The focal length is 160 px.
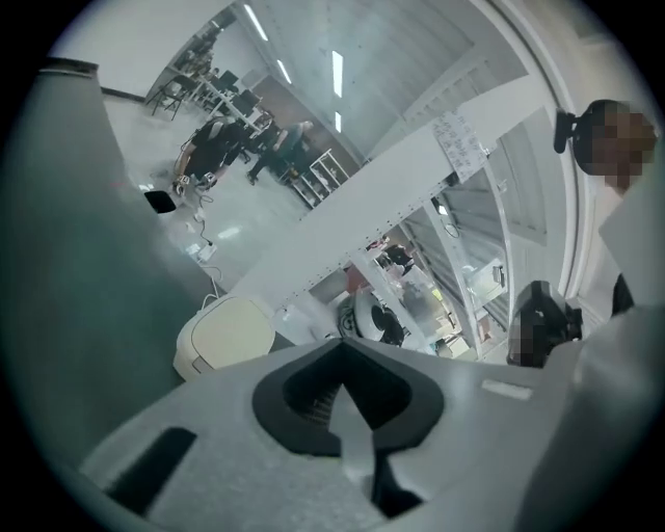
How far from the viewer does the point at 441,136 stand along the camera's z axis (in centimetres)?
44.3

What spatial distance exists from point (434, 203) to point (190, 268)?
138.6cm

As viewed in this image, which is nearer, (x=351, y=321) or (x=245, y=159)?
(x=351, y=321)

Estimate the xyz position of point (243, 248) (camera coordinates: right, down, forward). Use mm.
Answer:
(-1035, -172, 1611)

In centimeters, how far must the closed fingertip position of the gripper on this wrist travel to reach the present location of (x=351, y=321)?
95.2

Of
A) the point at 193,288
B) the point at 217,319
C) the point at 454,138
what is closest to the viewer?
the point at 217,319

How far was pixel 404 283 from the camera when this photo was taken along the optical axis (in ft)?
4.499

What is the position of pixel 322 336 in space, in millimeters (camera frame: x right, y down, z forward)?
(-84, 467, 955)

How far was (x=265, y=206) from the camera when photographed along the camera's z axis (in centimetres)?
265.7

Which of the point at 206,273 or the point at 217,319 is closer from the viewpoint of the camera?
the point at 217,319

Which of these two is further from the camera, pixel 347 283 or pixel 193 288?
pixel 347 283

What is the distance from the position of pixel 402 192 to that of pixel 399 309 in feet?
2.134

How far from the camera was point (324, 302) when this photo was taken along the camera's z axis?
41.59 inches

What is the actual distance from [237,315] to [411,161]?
0.796 m

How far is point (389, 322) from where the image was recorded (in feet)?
3.923

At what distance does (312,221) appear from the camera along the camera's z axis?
1.938 feet

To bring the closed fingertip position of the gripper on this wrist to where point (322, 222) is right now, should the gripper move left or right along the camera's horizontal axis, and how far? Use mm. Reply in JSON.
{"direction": "left", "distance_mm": 58}

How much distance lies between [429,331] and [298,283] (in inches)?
40.49

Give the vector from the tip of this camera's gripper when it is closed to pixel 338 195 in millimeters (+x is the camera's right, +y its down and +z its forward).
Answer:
(2, -306, 441)

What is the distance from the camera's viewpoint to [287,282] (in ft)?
2.321

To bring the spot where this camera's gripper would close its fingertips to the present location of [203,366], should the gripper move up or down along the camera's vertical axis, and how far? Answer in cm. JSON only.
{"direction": "down", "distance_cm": 19.1}

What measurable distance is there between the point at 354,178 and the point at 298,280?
0.488m

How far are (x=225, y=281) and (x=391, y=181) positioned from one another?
141.0 centimetres

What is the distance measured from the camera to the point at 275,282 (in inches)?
27.84

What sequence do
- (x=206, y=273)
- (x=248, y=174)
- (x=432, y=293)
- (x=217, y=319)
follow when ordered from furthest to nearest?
(x=248, y=174) → (x=432, y=293) → (x=206, y=273) → (x=217, y=319)

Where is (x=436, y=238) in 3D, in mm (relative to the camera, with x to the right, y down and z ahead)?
(538, -136, 742)

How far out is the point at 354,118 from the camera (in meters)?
3.265
